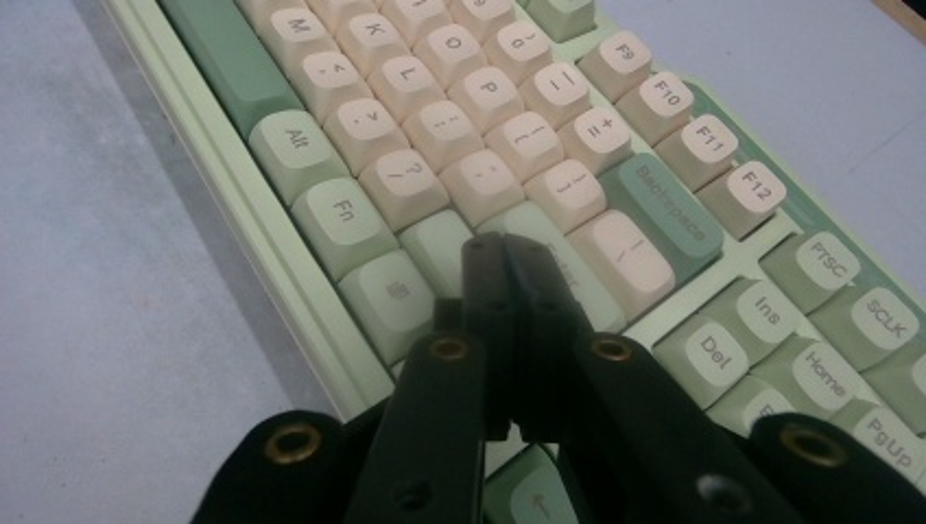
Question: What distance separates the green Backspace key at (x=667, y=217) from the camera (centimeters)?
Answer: 12.6

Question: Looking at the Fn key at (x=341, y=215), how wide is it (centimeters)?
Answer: 1.7

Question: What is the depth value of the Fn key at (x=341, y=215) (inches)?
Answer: 4.3

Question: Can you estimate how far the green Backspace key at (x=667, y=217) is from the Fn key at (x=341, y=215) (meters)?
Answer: 0.084

